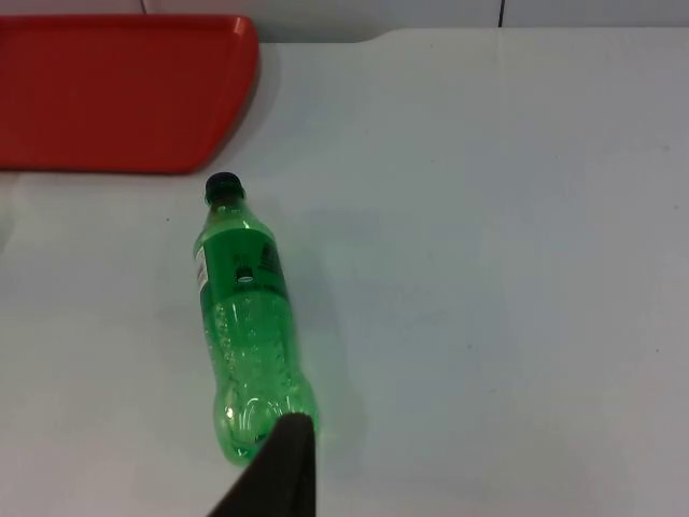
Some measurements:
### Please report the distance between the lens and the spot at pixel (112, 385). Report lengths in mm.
457 millimeters

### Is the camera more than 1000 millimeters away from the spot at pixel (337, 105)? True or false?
false

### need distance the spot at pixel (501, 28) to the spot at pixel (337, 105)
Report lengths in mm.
219 millimeters

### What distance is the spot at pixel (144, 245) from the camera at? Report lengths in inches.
21 inches

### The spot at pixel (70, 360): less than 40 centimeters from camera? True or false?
false

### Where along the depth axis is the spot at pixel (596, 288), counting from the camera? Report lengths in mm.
489 millimeters

